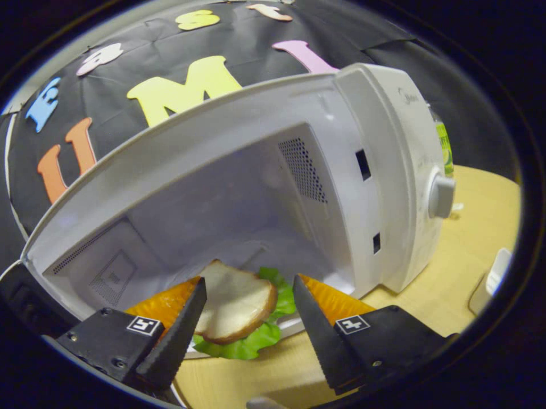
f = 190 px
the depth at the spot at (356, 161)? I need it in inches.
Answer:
4 in
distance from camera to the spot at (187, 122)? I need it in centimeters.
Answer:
6 cm
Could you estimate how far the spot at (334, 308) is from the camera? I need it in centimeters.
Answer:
9 cm
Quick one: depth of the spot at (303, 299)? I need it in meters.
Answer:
0.12 m
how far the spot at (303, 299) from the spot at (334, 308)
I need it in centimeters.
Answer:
3 cm
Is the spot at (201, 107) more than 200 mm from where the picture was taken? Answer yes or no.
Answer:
no
